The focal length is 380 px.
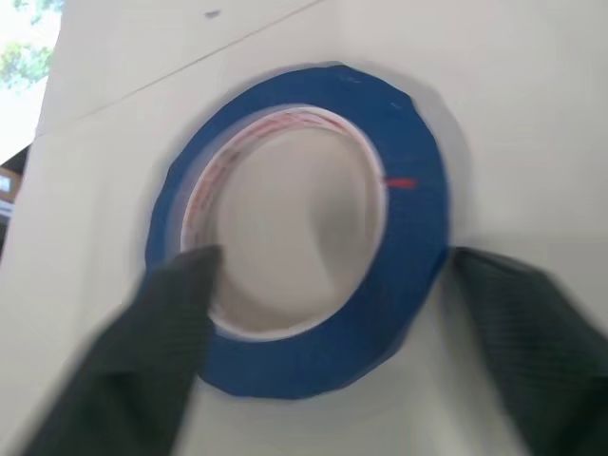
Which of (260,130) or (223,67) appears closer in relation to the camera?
(260,130)

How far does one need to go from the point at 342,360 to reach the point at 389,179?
0.178 ft

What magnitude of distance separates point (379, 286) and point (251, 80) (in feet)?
0.440

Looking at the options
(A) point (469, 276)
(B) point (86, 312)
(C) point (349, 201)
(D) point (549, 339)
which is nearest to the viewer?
(D) point (549, 339)

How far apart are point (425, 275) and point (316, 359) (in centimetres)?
3.7

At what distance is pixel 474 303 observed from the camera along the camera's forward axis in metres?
0.087

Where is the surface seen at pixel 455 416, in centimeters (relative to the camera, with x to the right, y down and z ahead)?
(3.8, 4.7, 9.3)

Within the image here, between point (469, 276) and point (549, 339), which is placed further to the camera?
point (469, 276)

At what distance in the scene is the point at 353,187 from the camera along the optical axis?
13.0 cm

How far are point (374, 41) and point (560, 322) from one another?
0.133 meters

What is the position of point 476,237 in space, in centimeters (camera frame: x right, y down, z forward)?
(5.0, 0.2, 10.9)

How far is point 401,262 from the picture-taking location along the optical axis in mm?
103

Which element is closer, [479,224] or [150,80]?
[479,224]

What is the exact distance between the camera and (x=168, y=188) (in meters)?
0.162

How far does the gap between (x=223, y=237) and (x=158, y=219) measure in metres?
0.033

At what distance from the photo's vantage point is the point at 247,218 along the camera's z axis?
14.8 cm

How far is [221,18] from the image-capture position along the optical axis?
220 mm

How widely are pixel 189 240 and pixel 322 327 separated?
0.231ft

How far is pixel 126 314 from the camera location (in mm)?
68

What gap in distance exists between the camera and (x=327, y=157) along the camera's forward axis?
5.49 inches

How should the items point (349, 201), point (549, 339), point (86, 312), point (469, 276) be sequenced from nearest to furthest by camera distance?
point (549, 339) → point (469, 276) → point (349, 201) → point (86, 312)

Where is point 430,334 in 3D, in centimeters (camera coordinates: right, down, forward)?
(3.6, 3.0, 10.6)

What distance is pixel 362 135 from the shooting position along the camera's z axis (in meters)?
0.124
